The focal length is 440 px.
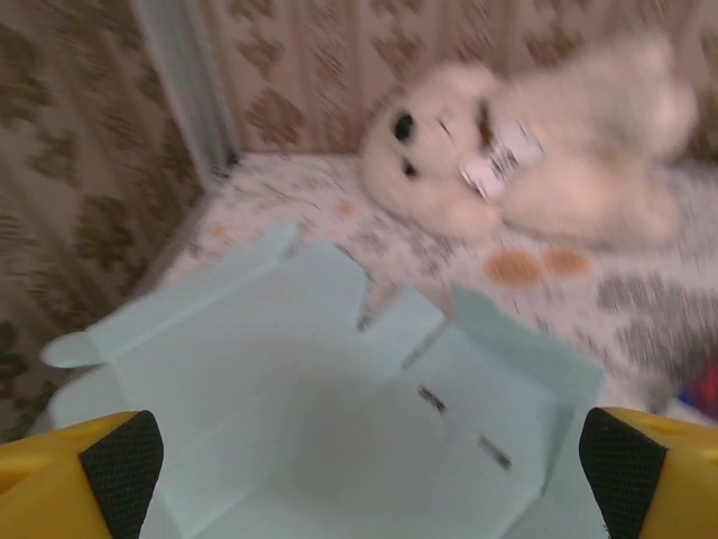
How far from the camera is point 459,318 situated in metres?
0.275

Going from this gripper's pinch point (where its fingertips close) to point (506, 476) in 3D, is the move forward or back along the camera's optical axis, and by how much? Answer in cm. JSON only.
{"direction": "forward", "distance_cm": 12.6}

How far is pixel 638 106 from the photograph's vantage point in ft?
0.817

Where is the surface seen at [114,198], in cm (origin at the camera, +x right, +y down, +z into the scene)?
(-22.3, -6.5, 39.1)

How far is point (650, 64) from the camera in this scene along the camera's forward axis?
285mm

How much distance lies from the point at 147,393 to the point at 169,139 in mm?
290

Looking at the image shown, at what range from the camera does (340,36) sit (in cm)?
42.1

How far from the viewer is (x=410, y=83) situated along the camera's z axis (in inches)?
17.36

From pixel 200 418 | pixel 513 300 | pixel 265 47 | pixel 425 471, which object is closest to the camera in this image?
pixel 425 471

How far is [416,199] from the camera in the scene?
33.9 centimetres

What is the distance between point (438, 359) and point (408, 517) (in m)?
0.092

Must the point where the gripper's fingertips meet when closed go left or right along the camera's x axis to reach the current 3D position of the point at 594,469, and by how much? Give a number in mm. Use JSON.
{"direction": "right", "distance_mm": 46}

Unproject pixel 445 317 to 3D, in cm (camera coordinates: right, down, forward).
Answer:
(5.8, 3.3, 30.4)

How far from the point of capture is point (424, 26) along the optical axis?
1.316 ft

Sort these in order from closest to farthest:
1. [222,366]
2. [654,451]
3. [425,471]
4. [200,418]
[654,451]
[425,471]
[200,418]
[222,366]

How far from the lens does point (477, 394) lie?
0.254m

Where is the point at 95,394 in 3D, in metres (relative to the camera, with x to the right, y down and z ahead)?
(-0.170, 0.079, 0.276)

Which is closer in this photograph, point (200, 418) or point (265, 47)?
point (200, 418)

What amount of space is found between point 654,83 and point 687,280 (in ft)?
0.476

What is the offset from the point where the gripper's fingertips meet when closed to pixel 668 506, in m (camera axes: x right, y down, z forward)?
(0.046, 0.003, -0.025)

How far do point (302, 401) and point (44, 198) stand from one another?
0.247 meters

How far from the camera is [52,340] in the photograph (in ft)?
1.104

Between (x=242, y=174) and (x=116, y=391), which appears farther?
(x=242, y=174)

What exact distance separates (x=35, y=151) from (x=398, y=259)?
27.9 centimetres

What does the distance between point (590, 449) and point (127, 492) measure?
93 millimetres

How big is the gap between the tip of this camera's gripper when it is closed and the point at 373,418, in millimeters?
169
